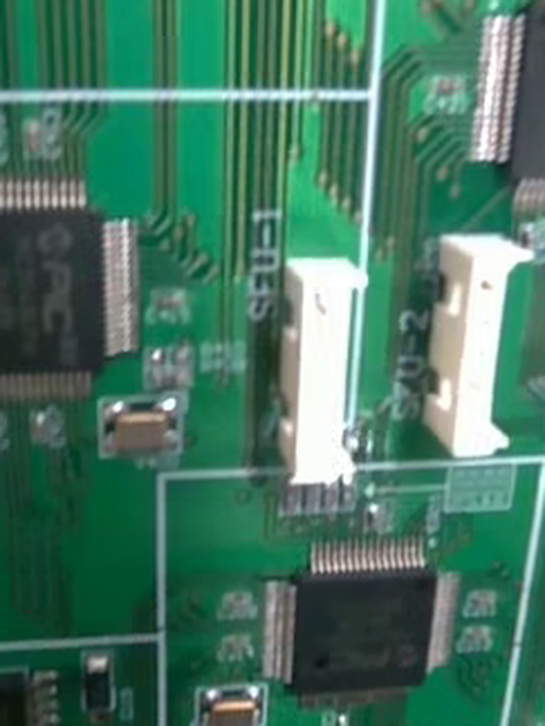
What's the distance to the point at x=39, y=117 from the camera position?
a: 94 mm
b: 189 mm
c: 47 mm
c
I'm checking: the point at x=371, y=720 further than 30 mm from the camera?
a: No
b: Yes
b
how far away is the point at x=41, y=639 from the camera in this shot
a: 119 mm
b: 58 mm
b
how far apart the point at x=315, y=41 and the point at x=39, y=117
16 mm.
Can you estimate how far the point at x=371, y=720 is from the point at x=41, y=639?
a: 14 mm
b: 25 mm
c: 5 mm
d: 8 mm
b
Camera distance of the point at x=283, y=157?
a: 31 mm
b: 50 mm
b
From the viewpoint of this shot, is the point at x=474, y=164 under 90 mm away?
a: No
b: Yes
b
